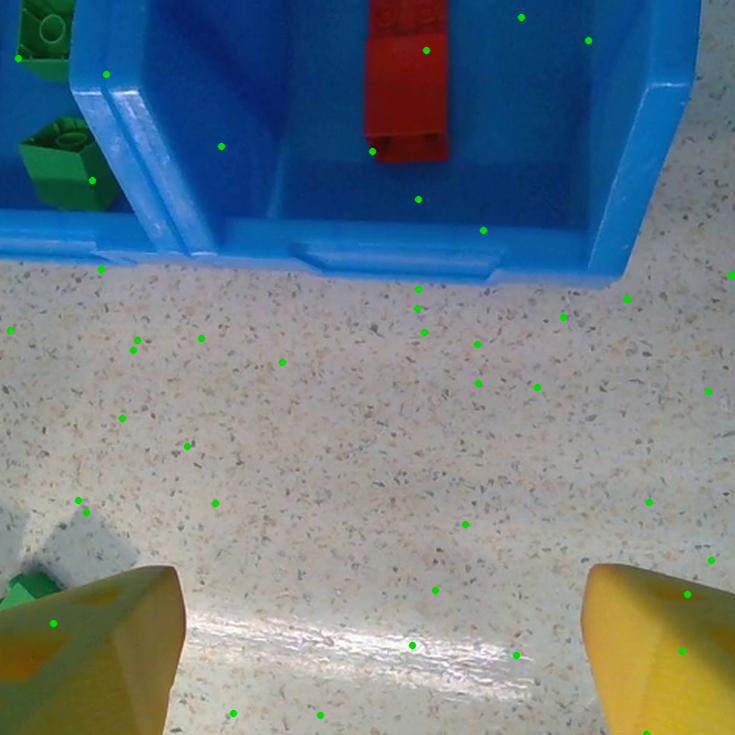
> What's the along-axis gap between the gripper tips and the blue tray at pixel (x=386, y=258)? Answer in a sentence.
Along the gripper's pointing direction, the blue tray at pixel (x=386, y=258) lies ahead of the fingertips by 0.142 m.
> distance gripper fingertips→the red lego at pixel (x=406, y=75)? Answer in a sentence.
Distance from the claw tips to the red lego at pixel (x=406, y=75) is estimated at 0.200 m.
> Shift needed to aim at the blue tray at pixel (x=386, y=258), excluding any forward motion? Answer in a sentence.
In the wrist camera view, aligning the jaws with the blue tray at pixel (x=386, y=258) takes a move of 0.003 m right and 0.015 m up.
